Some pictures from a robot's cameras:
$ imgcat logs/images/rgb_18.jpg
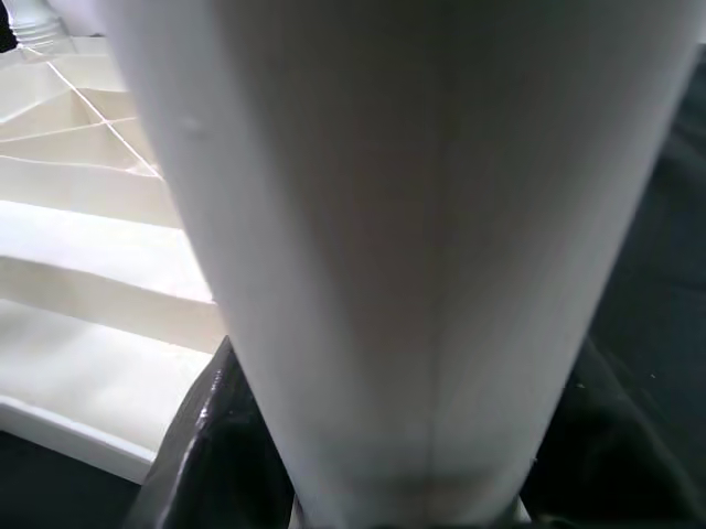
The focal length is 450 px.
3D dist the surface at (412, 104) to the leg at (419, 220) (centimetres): 1.2
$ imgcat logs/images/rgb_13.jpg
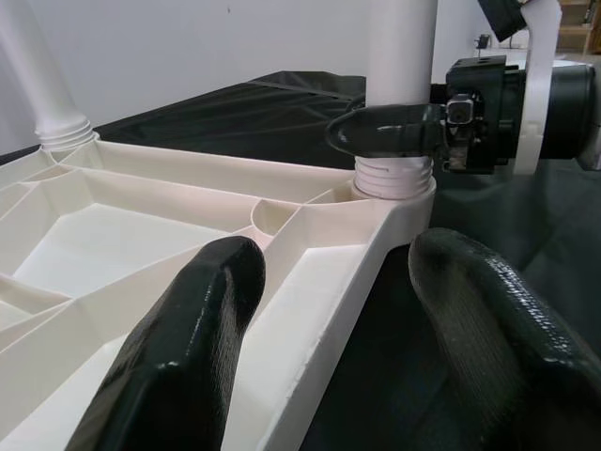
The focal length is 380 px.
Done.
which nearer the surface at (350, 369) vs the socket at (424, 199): surface at (350, 369)
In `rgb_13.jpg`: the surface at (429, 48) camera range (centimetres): 19.4
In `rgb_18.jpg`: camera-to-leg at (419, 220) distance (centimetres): 4.7
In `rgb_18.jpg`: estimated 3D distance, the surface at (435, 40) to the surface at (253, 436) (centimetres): 5.2
